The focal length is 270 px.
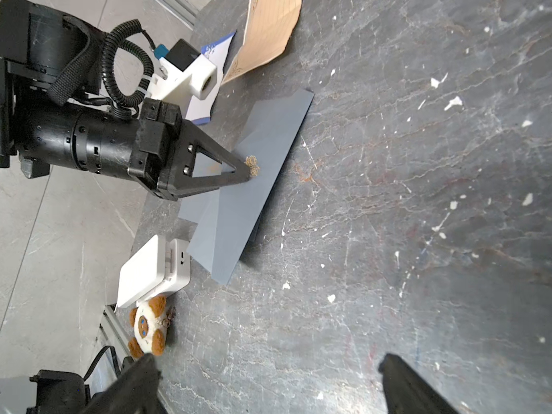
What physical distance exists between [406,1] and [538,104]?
0.485ft

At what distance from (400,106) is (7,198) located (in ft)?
2.25

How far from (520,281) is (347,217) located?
4.63 inches

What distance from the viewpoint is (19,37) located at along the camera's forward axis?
7.98 inches

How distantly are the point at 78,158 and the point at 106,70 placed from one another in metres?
0.07

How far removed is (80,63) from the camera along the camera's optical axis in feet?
0.73

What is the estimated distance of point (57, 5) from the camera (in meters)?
0.55

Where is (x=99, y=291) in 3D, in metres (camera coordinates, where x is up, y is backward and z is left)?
(-0.184, -0.626, 0.414)

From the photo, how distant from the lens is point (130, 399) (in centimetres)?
7.1

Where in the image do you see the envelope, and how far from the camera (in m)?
(257, 179), 0.305 m

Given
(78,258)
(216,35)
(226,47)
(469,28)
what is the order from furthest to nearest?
1. (78,258)
2. (216,35)
3. (226,47)
4. (469,28)

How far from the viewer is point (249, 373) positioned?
0.27 m

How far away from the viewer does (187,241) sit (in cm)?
42.8

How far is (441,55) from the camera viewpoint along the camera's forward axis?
0.701 ft

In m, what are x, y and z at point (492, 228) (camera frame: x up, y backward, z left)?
(-0.012, -0.164, -0.132)

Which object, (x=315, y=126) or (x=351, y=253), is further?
(x=315, y=126)

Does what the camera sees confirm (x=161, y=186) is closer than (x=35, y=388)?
Yes

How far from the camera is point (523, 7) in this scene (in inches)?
7.19
